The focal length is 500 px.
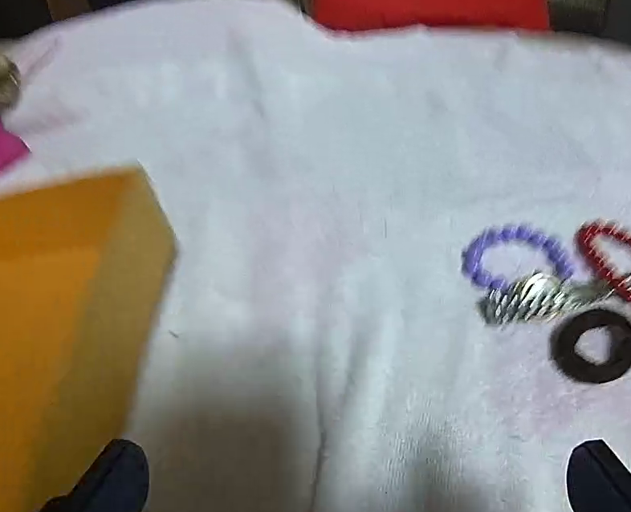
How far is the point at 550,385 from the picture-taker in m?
0.206

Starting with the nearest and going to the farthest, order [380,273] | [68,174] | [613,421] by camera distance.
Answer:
[613,421] → [380,273] → [68,174]

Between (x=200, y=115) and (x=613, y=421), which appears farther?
(x=200, y=115)

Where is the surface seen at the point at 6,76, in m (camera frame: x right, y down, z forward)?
(-0.438, -0.262, 0.565)

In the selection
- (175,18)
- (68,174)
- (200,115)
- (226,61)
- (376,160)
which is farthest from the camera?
(175,18)

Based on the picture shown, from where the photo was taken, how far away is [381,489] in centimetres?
18.5

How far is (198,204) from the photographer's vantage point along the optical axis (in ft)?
1.167

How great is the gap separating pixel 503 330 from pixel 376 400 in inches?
2.97

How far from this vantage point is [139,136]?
18.90 inches

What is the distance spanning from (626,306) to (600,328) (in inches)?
1.04

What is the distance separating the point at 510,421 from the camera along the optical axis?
197mm

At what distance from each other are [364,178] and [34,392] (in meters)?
0.255

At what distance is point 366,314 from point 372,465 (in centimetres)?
8.4

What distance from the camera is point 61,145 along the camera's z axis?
52.1cm

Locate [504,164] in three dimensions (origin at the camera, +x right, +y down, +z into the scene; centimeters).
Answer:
(13.7, -6.9, 33.9)

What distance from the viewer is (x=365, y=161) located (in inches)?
14.21

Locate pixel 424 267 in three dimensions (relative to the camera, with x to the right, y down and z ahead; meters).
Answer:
(0.061, 0.006, 0.272)

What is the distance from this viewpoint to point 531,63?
0.494m

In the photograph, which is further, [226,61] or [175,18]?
[175,18]

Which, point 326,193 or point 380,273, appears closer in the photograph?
point 380,273

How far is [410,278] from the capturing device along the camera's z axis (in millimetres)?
267

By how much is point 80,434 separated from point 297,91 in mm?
395

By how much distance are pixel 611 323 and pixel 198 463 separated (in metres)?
0.219
